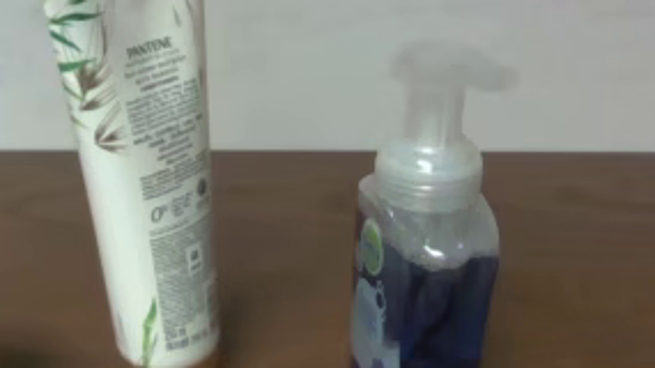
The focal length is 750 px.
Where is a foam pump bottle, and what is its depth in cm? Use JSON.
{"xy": [426, 261], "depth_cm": 28.6}
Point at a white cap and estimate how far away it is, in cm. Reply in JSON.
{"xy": [426, 166], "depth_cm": 28.7}
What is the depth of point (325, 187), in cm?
55.8
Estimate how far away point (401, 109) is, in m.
0.585
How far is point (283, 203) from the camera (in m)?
0.540
